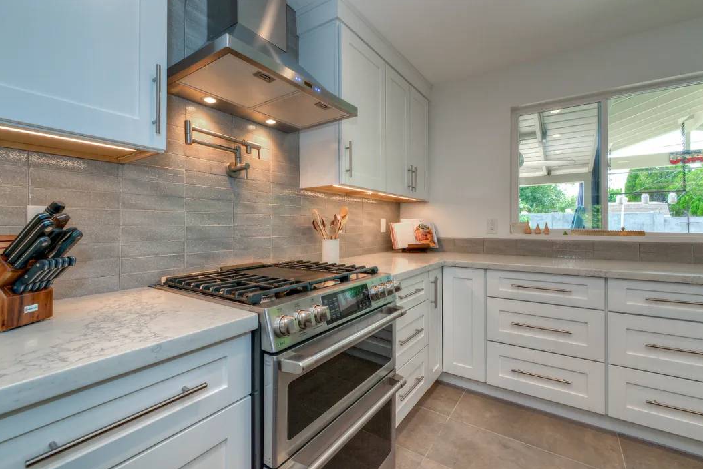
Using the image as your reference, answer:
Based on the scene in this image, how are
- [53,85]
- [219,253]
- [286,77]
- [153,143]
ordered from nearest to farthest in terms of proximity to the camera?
[53,85]
[153,143]
[286,77]
[219,253]

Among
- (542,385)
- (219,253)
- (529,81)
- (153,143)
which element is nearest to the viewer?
(153,143)

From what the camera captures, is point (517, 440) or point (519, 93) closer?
point (517, 440)

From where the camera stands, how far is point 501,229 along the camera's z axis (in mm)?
2650

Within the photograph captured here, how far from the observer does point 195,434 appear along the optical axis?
80 cm

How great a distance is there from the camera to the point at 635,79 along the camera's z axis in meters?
2.22

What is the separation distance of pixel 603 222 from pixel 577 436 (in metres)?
1.43

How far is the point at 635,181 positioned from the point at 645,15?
3.37ft

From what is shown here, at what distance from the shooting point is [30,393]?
52 centimetres

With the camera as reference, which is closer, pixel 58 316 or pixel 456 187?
pixel 58 316

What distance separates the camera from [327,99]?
1.45m

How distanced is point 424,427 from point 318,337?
1.19 m

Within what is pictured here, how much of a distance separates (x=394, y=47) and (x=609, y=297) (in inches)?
80.1

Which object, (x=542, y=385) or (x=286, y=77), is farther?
(x=542, y=385)

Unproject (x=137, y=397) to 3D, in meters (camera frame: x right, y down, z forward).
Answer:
(-0.47, 0.35, 0.69)

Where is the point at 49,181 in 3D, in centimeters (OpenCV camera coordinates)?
(-100, -18, 103)

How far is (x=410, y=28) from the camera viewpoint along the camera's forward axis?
6.70ft

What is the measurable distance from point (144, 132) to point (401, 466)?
1.76 m

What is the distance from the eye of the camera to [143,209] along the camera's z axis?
4.14 feet

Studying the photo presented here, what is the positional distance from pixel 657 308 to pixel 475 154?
63.0 inches

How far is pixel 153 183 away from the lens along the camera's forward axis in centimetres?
129

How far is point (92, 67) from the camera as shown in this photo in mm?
875

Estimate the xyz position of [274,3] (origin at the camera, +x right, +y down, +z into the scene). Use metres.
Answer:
(-0.37, -1.10, 1.50)
